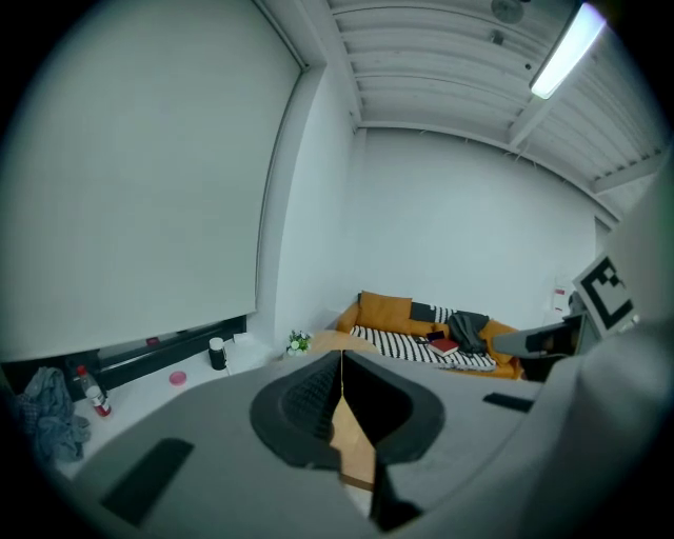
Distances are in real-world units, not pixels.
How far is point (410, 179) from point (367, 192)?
20.30 inches

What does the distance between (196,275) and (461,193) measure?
232.4 cm

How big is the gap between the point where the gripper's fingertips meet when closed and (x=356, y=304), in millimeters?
1565

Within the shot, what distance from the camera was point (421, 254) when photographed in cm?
157.7

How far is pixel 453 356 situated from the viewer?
40.52 inches

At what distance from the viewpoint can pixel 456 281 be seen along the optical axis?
148.0 centimetres

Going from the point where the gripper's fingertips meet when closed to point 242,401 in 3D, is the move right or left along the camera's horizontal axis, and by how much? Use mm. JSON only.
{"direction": "left", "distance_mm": 46}

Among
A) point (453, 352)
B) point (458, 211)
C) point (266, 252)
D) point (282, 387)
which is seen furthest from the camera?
point (458, 211)

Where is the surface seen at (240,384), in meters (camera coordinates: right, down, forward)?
(-0.045, 0.052, 0.057)

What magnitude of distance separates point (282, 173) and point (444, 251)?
5.394 ft

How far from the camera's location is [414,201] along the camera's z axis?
5.151 ft

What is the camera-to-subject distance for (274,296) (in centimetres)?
88.2

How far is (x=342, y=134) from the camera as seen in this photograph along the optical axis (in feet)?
4.287

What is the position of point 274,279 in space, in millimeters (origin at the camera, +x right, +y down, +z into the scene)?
(-371, 46, 874)

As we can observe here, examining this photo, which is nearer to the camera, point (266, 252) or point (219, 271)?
point (219, 271)

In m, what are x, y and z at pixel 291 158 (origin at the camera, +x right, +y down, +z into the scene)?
(-0.284, -0.669, 0.805)

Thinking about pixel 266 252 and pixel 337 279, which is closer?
pixel 266 252

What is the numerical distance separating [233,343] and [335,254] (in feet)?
4.063

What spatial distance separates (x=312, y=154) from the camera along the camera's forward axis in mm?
924

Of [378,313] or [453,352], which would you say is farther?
[378,313]

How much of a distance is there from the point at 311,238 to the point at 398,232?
99.4cm

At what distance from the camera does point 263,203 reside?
86.8cm

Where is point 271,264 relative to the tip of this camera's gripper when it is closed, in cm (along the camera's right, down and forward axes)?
(-39.9, -9.2, 76.5)

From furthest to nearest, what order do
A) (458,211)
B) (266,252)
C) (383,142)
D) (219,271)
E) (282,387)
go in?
(383,142), (458,211), (266,252), (219,271), (282,387)

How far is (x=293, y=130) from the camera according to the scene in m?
0.795

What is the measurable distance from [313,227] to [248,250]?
50.4cm

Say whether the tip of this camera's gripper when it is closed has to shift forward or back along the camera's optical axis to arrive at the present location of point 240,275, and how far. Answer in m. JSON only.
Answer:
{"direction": "forward", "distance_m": 0.675}
